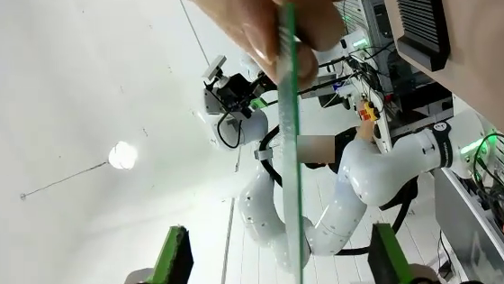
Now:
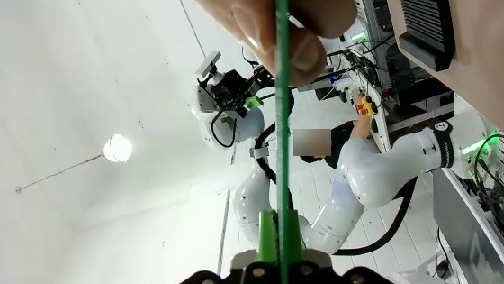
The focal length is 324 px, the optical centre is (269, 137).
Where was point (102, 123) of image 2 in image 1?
[106, 131]
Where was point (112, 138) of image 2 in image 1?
[117, 145]
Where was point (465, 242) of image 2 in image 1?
[466, 241]
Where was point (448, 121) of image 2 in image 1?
[447, 121]
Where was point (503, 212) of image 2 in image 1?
[502, 210]
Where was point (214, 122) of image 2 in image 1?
[220, 124]
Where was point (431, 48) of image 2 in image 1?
[427, 49]
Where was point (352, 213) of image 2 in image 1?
[354, 212]
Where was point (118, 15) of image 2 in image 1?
[122, 24]
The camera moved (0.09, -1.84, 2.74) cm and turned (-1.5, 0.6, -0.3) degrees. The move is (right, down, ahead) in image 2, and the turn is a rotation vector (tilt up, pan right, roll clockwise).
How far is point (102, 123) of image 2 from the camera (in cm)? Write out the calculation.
Same point in image 1: (106, 131)
Lens distortion: too large to triangulate
Depth by eye ≈ 506.6 cm
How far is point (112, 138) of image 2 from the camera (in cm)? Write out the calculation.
Same point in image 1: (117, 145)
Lens distortion: too large to triangulate
Depth by eye ≈ 342.1 cm
